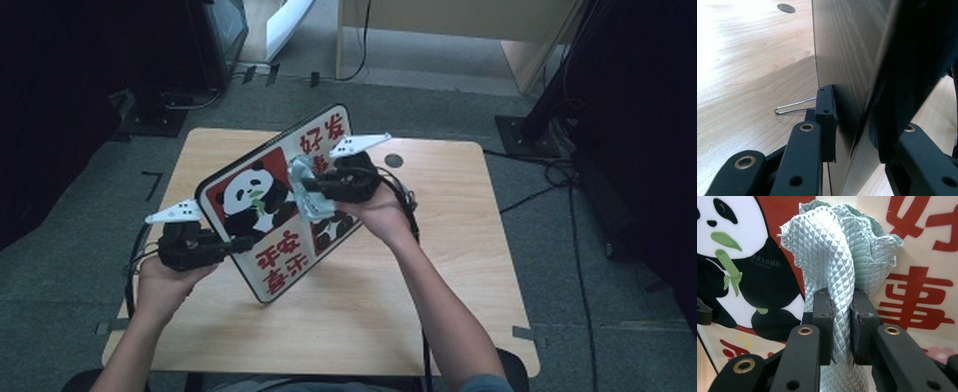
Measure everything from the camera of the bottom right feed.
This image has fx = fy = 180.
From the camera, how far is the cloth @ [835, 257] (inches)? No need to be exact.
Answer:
3
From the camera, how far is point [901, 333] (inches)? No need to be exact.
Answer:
3
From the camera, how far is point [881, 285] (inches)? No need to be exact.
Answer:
3
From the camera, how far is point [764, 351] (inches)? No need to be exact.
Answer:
7
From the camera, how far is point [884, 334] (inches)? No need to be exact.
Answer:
3
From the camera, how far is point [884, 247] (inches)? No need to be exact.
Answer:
3
